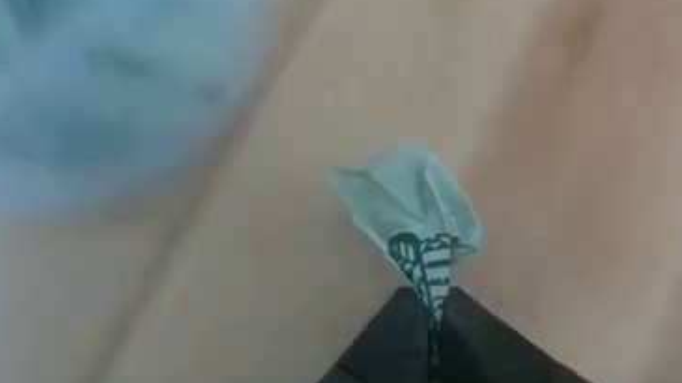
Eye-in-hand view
From this vantage point, how far off is pixel [167, 206]? Give it in metres. Reply in plain English.
=> Maybe 0.117 meters.
What's the camera's distance to pixel [264, 81]? Give it in metres. Reply in plain English.
=> About 0.123 meters.
Where along the depth axis is pixel [621, 152], counting from the camera? Give it in metres. Reply in plain English.
=> Looks like 0.115 meters.
